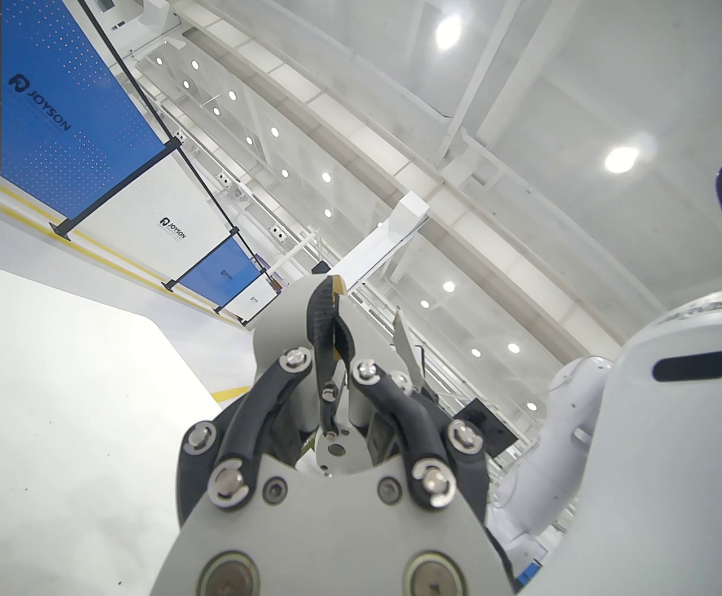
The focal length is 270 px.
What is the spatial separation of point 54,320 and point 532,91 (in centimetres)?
542.2

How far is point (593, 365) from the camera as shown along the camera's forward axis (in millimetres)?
437

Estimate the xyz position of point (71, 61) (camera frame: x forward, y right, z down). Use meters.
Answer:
(1.180, -1.388, -1.234)

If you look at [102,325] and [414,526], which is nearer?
[414,526]

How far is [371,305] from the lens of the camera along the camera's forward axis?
720.9 cm

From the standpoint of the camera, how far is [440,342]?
7197mm

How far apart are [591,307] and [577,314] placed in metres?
0.297

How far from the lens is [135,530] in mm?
254

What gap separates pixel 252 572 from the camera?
0.055 metres

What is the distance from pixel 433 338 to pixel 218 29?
9.304m

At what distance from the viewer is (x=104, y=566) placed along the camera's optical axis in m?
0.199

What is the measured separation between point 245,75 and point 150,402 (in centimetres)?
829.7

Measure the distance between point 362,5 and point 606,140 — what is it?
14.712 feet

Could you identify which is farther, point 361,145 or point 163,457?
point 361,145

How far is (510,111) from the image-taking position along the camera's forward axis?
3.882m

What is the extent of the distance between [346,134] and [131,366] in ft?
21.373

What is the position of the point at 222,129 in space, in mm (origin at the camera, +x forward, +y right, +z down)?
(7464, -3390, -4896)

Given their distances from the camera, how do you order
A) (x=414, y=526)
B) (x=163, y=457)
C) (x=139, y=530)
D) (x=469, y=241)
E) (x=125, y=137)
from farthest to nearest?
(x=469, y=241) → (x=125, y=137) → (x=163, y=457) → (x=139, y=530) → (x=414, y=526)

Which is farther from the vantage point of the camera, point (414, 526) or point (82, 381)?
point (82, 381)

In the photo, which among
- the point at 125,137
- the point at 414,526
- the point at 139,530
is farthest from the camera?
the point at 125,137

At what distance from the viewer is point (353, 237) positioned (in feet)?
23.942

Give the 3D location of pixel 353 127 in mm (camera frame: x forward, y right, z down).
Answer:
(5800, 260, -3800)

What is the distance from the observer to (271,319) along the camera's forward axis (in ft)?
0.404
